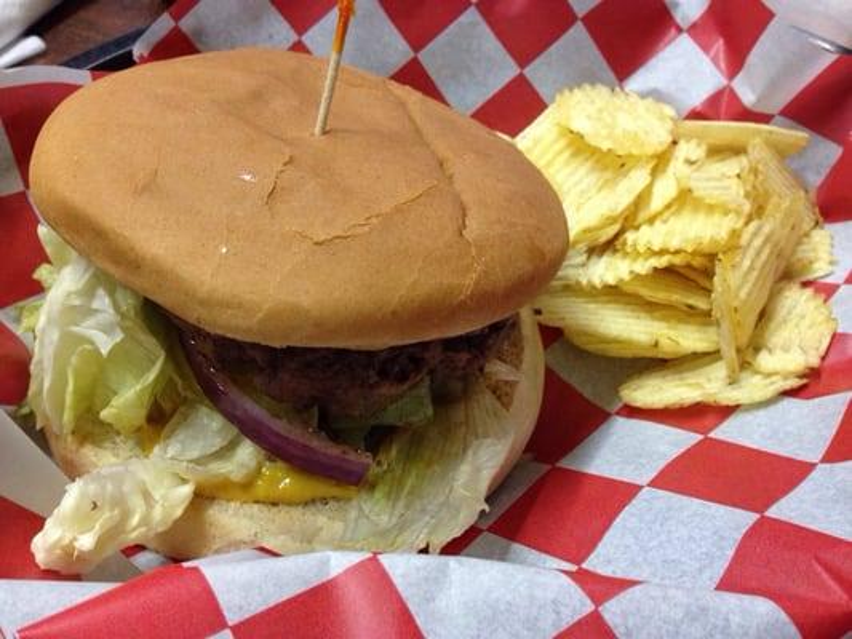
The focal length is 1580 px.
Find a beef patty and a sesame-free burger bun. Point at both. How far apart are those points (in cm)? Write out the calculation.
Beef patty: at (360, 369), depth: about 34.2 cm
Sesame-free burger bun: at (294, 203), depth: about 33.0 cm
Gap across the image: about 3.8 cm
Depth gap = 34.2 - 33.0 = 1.2 cm
Straight-line distance = sqrt(gap across the image^2 + depth gap^2) = sqrt(3.8^2 + 1.2^2) = 4.0 cm
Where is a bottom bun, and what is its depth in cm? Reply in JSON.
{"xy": [314, 516], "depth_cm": 35.1}
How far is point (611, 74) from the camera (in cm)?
48.3
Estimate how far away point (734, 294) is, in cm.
39.8
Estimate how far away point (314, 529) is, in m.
0.350
